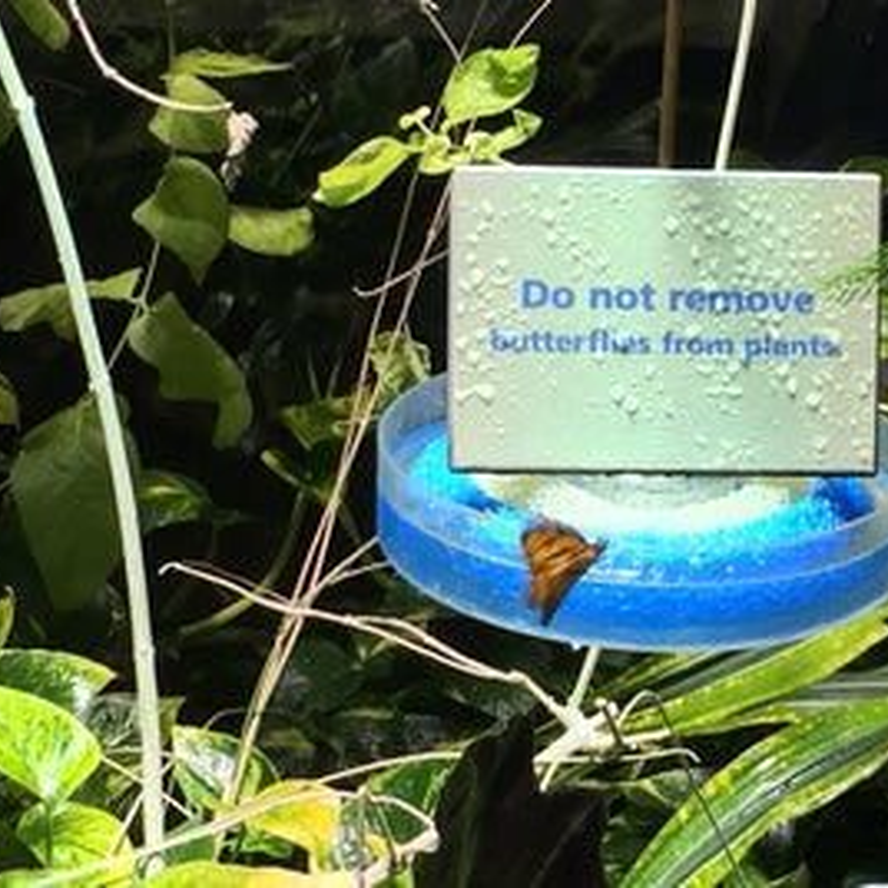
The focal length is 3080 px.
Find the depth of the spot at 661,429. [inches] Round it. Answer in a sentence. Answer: The distance from the camera to the spot at 661,429 is 40 inches.
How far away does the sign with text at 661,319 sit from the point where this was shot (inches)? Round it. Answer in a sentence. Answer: From where the picture was taken, the sign with text at 661,319 is about 40 inches away.
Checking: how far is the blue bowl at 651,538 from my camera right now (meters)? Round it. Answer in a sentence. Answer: The z-distance from the camera to the blue bowl at 651,538 is 1.01 meters.
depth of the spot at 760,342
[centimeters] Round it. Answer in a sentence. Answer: The distance between the lens and the spot at 760,342 is 103 centimeters.
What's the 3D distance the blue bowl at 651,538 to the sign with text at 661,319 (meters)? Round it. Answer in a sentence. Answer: A string stretched from the blue bowl at 651,538 to the sign with text at 661,319 would measure 0.07 meters.
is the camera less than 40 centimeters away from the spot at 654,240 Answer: no
